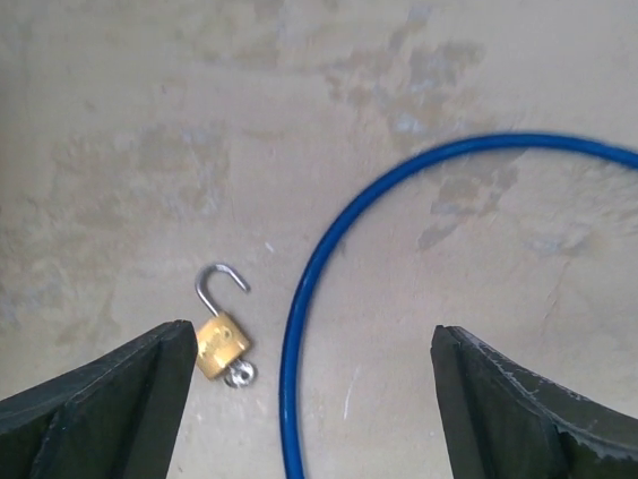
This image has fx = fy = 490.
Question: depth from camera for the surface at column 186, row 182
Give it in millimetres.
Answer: 375 mm

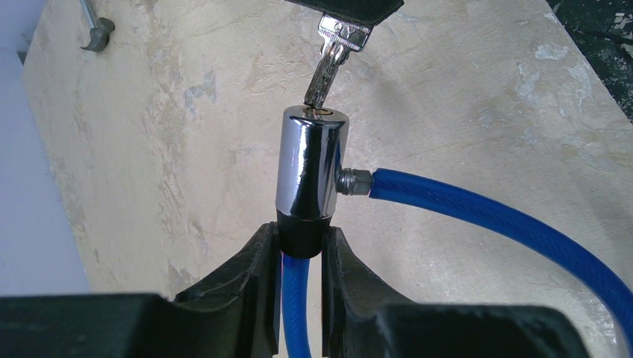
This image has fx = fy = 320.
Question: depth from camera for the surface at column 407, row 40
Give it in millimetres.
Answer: 210 mm

